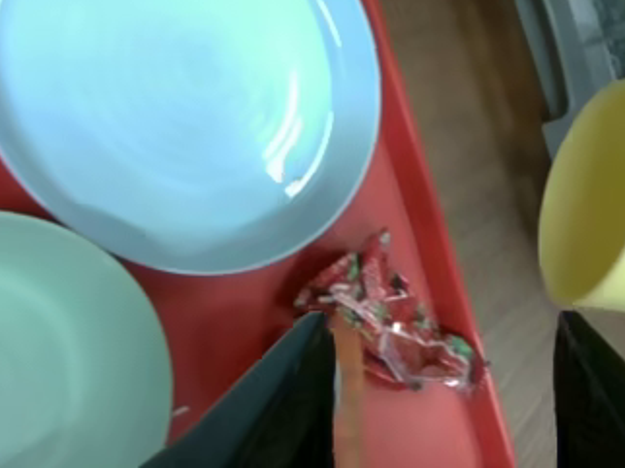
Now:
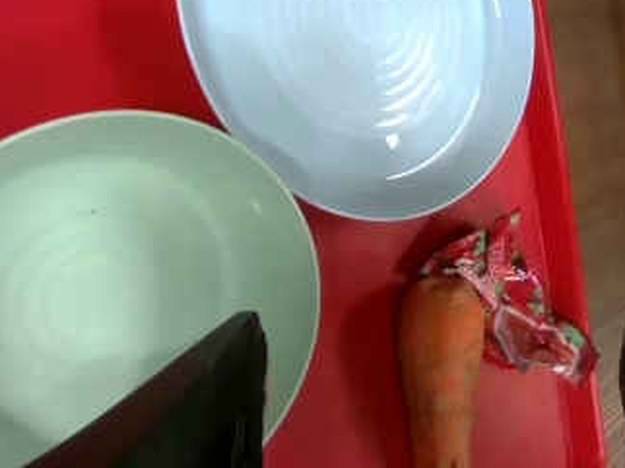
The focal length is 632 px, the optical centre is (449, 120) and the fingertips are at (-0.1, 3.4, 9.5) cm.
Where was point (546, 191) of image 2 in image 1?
[414, 206]
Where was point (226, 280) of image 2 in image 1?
[72, 375]
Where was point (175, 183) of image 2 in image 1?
[0, 278]
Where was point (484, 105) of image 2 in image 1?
[336, 137]
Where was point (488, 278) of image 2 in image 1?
[367, 302]
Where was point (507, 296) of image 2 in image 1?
[390, 316]
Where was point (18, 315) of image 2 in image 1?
out of view
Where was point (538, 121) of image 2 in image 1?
[396, 141]
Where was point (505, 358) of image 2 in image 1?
[394, 378]
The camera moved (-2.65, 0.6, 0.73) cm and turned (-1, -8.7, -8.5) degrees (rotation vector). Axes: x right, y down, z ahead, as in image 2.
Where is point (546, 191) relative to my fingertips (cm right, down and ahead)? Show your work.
In image 1: (414, 206)
Lens distortion: small
Corrected for the turn = (414, 206) rotated by (1, 8.7, 8.5) degrees = (498, 196)
Disparity in x = 498 - 546 = -48 px
Pixels from centre = 498 - 449 = 49 px
Depth = (focal length * move right - pixels from centre * move ahead) / disparity = (632 * (-2.65) - 49 * 0.73) / (-48) = (-1674.8 - 35.77) / (-48) = -1710.57 / (-48) = 35.6 cm
Right of the camera = (x - centre x) * depth / focal length = (546 - 449) * 35.6 / 632 = 5.5 cm
Down from the camera = (y - centre y) * depth / focal length = (191 - 120) * 35.6 / 632 = 4.0 cm
From the fingertips = (right, down, depth) - fingertips = (5.5, 4.0, 35.6) - (-0.1, 3.4, 9.5) = (5.6, 0.6, 26.1) cm
Would closing now pinch that exact spot? no
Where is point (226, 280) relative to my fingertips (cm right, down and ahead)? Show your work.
In image 1: (72, 375)
Lens distortion: small
Corrected for the turn = (72, 375) rotated by (1, 8.7, 8.5) degrees = (165, 297)
Disparity in x = 165 - 226 = -61 px
Pixels from centre = 165 - 449 = -284 px
Depth = (focal length * move right - pixels from centre * move ahead) / disparity = (632 * (-2.65) - (-284) * 0.73) / (-61) = (-1674.8 - (-207.32)) / (-61) = -1467.48 / (-61) = 24.1 cm
Right of the camera = (x - centre x) * depth / focal length = (226 - 449) * 24.1 / 632 = -8.5 cm
Down from the camera = (y - centre y) * depth / focal length = (280 - 120) * 24.1 / 632 = 6.1 cm
From the fingertips = (right, down, depth) - fingertips = (-8.5, 6.1, 24.1) - (-0.1, 3.4, 9.5) = (-8.4, 2.7, 14.6) cm
Would closing now pinch that exact spot? no
